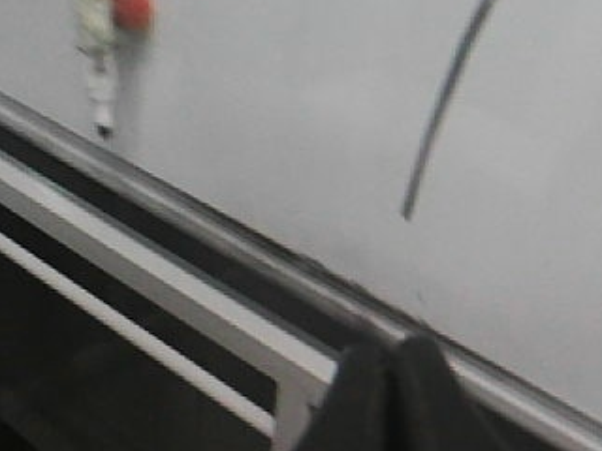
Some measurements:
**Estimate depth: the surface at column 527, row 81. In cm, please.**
29.7 cm

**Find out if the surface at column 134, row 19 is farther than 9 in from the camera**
yes

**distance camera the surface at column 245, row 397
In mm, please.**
487 mm

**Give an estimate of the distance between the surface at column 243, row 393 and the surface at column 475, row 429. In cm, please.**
40.7 cm

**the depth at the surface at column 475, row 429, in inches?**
3.5 in

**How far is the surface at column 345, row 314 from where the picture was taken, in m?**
0.397 m

